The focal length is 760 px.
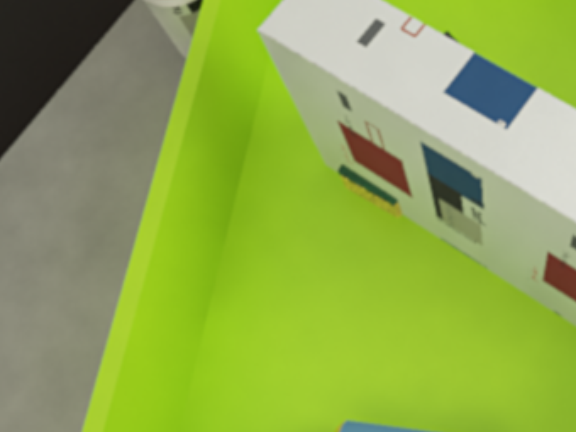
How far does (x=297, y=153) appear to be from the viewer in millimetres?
696

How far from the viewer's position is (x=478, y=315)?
23.51 inches

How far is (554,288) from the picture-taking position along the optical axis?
1.736 feet

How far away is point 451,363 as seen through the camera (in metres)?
0.589
